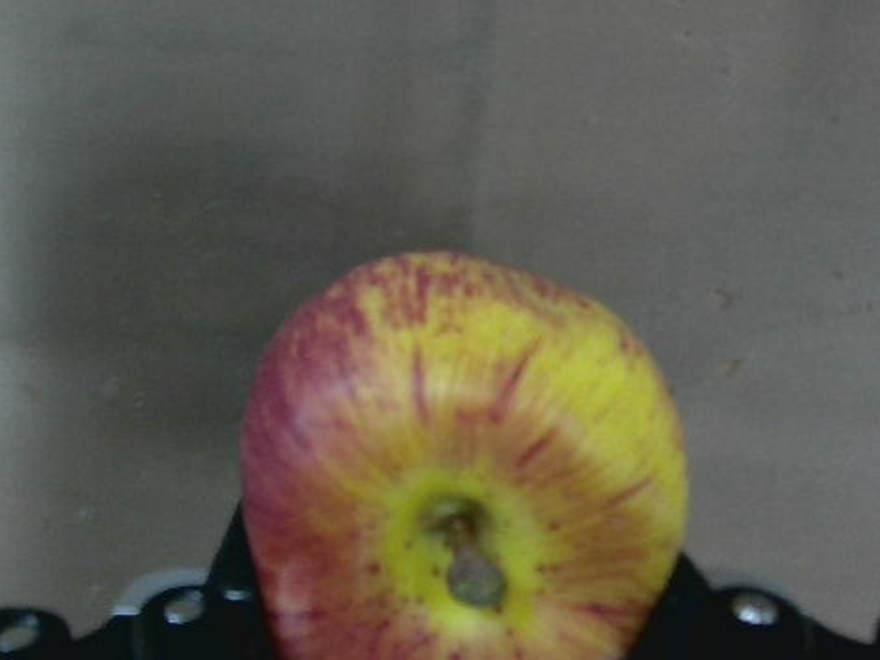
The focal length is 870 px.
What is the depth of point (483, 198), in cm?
15.8
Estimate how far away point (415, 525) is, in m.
0.112
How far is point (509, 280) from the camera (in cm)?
12.4
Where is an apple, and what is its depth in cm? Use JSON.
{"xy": [464, 502], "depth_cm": 11.2}
